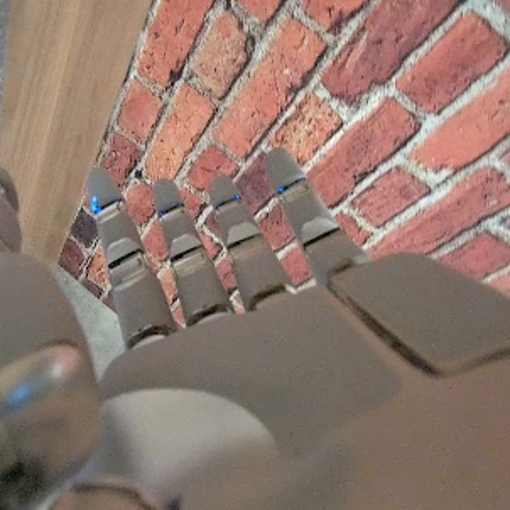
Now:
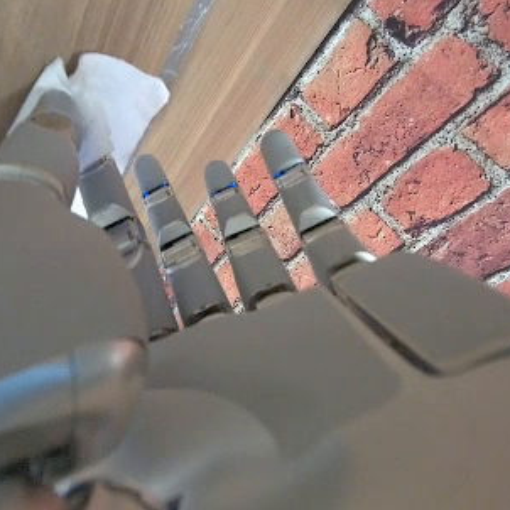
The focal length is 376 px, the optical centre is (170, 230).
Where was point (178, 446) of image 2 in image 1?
moved
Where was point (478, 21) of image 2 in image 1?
out of view
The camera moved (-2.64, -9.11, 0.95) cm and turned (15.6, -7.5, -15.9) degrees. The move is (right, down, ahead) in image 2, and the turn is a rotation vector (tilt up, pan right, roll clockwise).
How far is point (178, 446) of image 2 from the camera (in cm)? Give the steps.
Same point in image 1: it moved, so can't triangulate
Depth by eye ~ 5.2 cm
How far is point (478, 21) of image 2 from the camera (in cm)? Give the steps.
Same point in image 1: out of view, so can't triangulate
Depth by eye ~ 32.4 cm
